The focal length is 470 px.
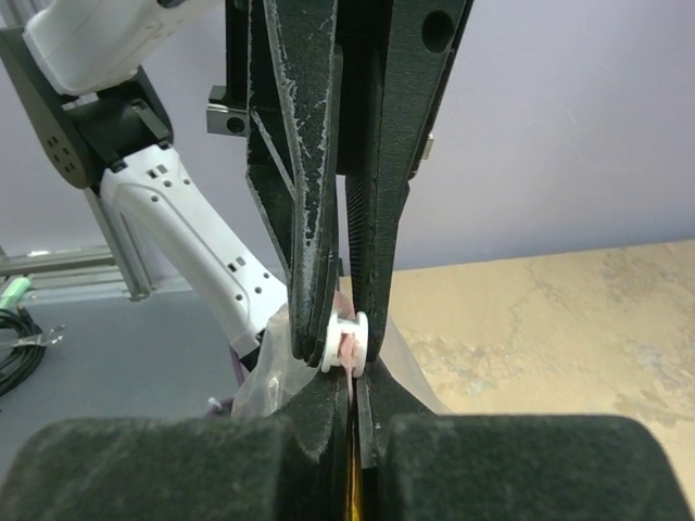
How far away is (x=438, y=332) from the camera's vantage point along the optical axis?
1.980 ft

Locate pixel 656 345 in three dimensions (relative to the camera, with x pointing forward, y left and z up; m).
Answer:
(0.548, -0.370, -0.102)

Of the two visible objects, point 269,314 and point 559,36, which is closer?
point 269,314

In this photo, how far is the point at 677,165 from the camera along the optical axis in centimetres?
67.0

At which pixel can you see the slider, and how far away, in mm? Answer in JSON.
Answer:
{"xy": [341, 339], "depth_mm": 109}

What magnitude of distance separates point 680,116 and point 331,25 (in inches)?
27.98

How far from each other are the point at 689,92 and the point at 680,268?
239 millimetres

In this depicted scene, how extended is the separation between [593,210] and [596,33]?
0.26 metres

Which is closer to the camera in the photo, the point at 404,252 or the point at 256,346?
the point at 256,346

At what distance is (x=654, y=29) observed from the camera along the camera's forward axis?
567mm

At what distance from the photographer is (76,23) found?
1.041 feet

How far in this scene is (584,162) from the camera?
2.173 ft

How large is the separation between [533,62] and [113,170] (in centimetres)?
50.0

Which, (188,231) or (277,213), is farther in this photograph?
(188,231)

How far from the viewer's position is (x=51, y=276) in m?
0.80

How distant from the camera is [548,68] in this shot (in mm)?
590

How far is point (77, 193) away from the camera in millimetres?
764

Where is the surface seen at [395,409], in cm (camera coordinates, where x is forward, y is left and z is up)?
(8.4, -0.9, -2.7)
